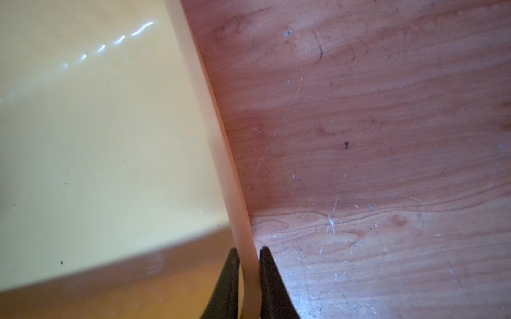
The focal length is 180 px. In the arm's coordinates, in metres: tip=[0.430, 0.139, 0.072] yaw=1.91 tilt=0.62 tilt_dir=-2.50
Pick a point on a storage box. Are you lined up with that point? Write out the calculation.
Storage box: at (96, 138)
Spot straight below the gripper: (251, 258)
Offset right in the picture ≈ -0.147 m
Offset up in the picture ≈ 0.072 m
Picture right, in the arm's axes = (cos(yaw), sin(yaw)) = (cos(1.91), sin(1.91)) = (-0.333, 0.943)
Picture up, in the arm's axes = (-sin(yaw), cos(yaw)) = (-0.943, -0.333)
Move = offset right × picture right + offset up × picture up = -0.147 × (-0.333, 0.943) + 0.072 × (-0.943, -0.333) = (-0.019, -0.163) m
New position = tip + move = (0.430, 0.139) + (-0.019, -0.163) = (0.411, -0.024) m
Length of the move = √((-0.019)² + (-0.163)²) = 0.164 m
Lined up (within 0.02 m)? 0.164 ≥ 0.02, so no
